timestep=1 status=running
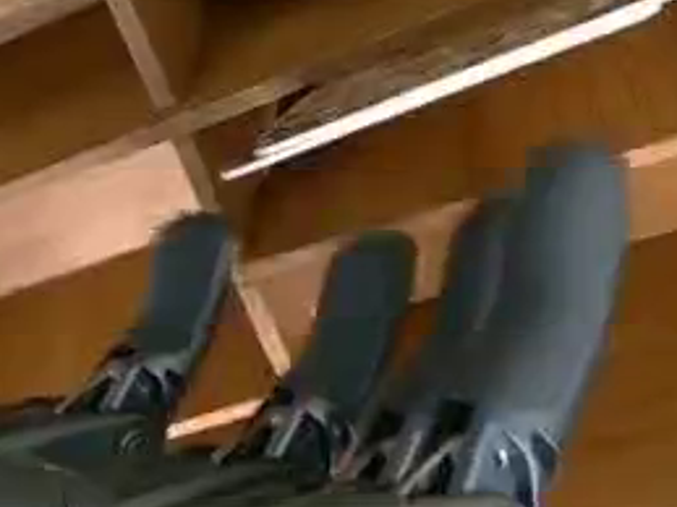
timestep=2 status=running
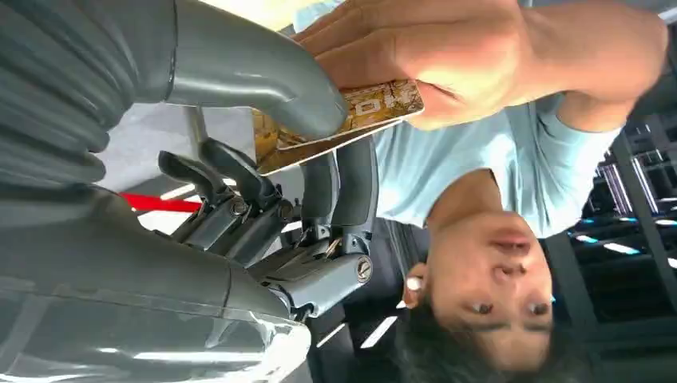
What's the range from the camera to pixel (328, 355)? roughly 3.976m
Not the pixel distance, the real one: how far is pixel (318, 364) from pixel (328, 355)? roughly 0.183m
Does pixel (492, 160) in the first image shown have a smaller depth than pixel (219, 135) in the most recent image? yes
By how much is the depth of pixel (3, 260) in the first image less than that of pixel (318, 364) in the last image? 3.581m
